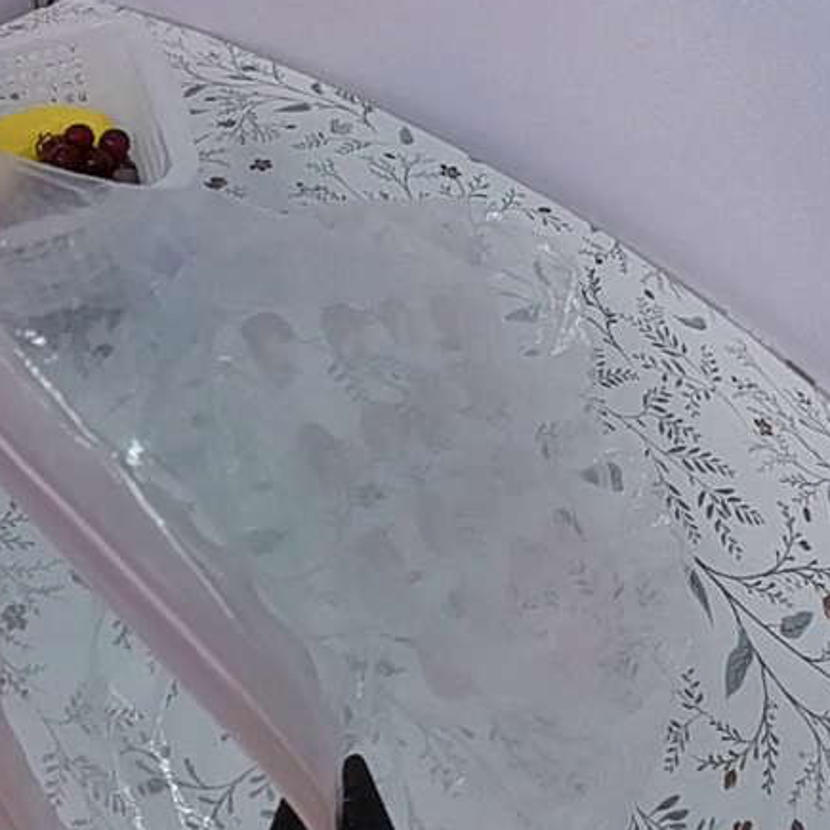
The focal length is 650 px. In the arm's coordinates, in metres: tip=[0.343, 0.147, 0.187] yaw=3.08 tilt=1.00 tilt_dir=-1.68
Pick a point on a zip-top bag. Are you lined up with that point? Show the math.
Zip-top bag: at (355, 470)
Going straight down, the gripper lands at: (300, 798)
Gap right in the picture ≈ 0.029 m
Gap up in the picture ≈ 0.156 m
Picture right, in the arm's axes = (cos(yaw), sin(yaw)) = (cos(3.08), sin(3.08)) = (-0.998, 0.062)
Picture up, in the arm's axes = (-sin(yaw), cos(yaw)) = (-0.062, -0.998)
Move = gap right × picture right + gap up × picture up = 0.029 × (-0.998, 0.062) + 0.156 × (-0.062, -0.998) = (-0.039, -0.154) m
Target = tip + move = (0.343, 0.147) + (-0.039, -0.154) = (0.304, -0.007) m
Length of the move = √((-0.039)² + (-0.154)²) = 0.159 m
Lined up (within 0.02 m)? 0.159 ≥ 0.02, so no
